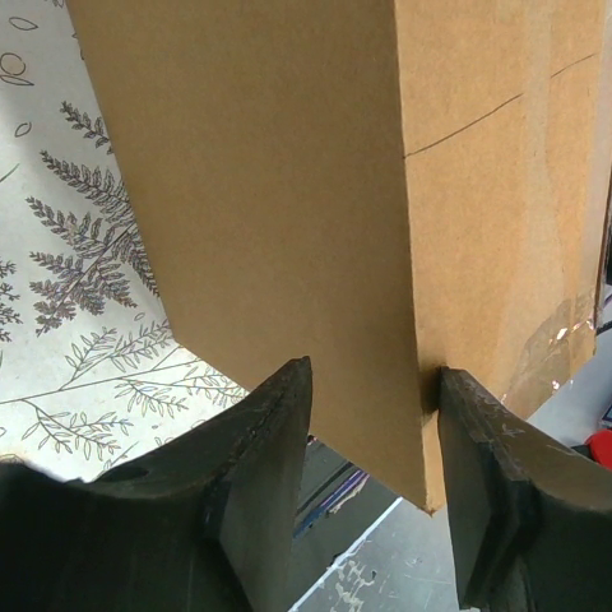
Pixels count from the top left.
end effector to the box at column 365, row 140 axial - 0.8 inches.
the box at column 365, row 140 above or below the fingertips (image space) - Above.
